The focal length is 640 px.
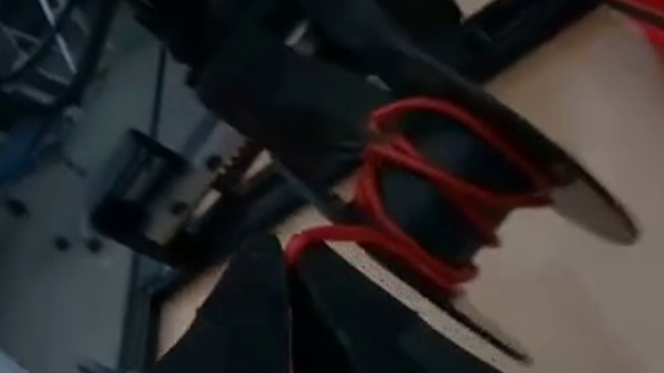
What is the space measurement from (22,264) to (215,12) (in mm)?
3524

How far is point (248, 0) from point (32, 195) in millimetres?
4227

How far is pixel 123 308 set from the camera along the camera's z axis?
232.9 centimetres

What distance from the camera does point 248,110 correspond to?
19.6 cm

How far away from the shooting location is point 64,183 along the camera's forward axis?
12.267 ft

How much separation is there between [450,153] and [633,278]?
0.263 metres

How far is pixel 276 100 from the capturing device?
0.192 m

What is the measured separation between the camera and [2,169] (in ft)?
8.981

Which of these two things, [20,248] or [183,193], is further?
[20,248]

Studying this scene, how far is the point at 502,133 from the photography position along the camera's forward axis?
144mm

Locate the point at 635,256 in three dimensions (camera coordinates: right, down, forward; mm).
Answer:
(163, 38, 376)

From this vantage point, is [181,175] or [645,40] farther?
[645,40]

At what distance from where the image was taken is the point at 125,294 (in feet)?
7.832

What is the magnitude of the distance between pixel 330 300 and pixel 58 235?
11.422ft

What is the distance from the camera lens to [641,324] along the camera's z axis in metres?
0.350

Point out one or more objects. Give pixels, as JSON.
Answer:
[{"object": "spool", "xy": [458, 183]}, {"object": "red wire", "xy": [330, 235]}]

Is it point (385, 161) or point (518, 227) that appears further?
point (518, 227)

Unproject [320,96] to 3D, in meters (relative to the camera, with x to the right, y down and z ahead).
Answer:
(-0.004, -0.026, 0.186)
